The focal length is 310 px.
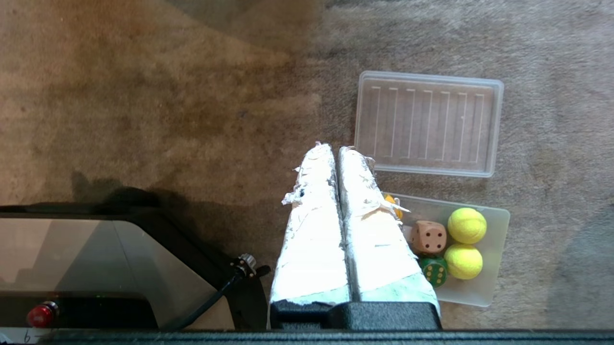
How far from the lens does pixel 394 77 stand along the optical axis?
0.579 m

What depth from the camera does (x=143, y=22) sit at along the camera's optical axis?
0.592 m

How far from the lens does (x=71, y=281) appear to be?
385mm

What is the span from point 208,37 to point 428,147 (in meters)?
0.476

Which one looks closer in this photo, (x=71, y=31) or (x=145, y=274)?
(x=145, y=274)

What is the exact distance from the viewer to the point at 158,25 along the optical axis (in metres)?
0.591

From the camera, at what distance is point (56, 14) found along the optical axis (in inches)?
23.38

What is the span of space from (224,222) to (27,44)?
0.520 meters

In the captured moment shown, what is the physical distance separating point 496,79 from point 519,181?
0.206m

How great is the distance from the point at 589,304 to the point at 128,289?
0.849 m

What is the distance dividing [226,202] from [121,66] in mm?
338

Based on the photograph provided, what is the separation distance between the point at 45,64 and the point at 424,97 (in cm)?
74.6

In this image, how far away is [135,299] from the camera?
1.259 ft

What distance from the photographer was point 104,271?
0.381m

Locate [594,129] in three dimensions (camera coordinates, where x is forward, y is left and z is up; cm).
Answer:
(59.5, -56.0, 9.0)

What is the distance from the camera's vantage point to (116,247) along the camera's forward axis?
37.6 cm

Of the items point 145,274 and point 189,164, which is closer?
point 145,274

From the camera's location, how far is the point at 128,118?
609mm

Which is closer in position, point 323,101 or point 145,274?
point 145,274

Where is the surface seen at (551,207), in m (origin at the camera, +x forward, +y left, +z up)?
(0.609, -0.488, -0.065)

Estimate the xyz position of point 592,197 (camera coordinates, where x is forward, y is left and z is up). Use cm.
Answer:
(60.6, -56.6, -4.4)
